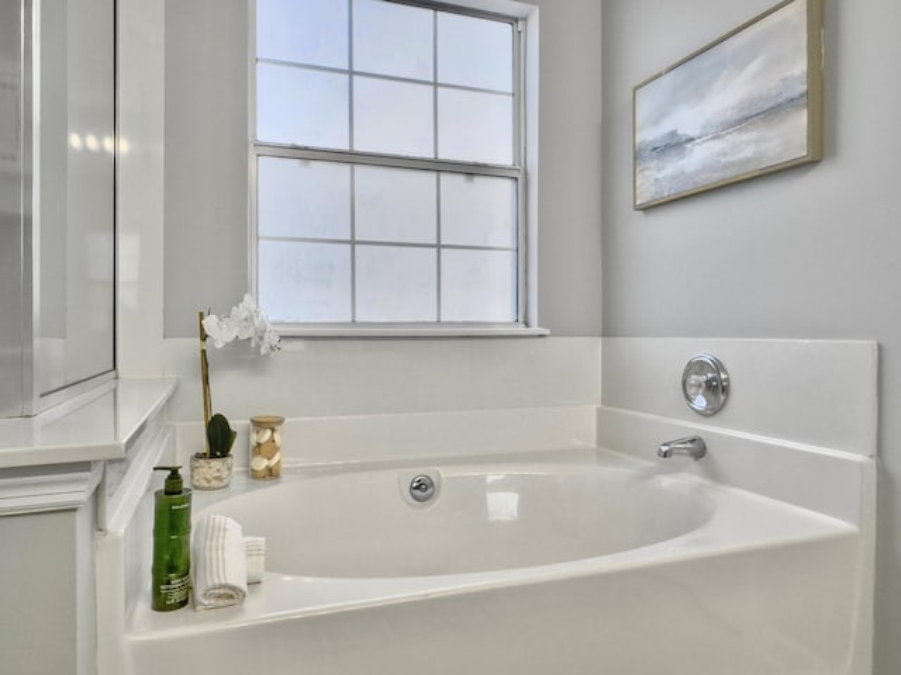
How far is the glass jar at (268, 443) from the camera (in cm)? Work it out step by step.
Edges: (267, 415), (265, 479)
Physical size ≈ 19.3 cm
Size in the image = √((267 - 265)² + (479 - 415)²) = 64 px
Focal length ≈ 630 px
Depth = focal length · physical size / size in the image = 630 · 19.3 / 64 = 190.0 cm
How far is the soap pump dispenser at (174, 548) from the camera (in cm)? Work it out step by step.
Edges: (172, 466), (170, 611)
Physical size ≈ 23.6 cm
Size in the image = √((172 - 170)² + (611 - 466)²) = 145 px
Depth = focal length · physical size / size in the image = 630 · 23.6 / 145 = 102.5 cm
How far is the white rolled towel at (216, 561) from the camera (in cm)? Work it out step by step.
Edges: (218, 514), (219, 608)
Physical size ≈ 15.1 cm
Size in the image = √((219 - 218)² + (608 - 514)²) = 94 px
Depth = focal length · physical size / size in the image = 630 · 15.1 / 94 = 101.2 cm
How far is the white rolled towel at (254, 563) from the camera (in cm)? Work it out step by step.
Edges: (255, 536), (256, 584)
Physical size ≈ 8.5 cm
Size in the image = √((256 - 255)² + (584 - 536)²) = 48 px
Depth = focal length · physical size / size in the image = 630 · 8.5 / 48 = 111.6 cm
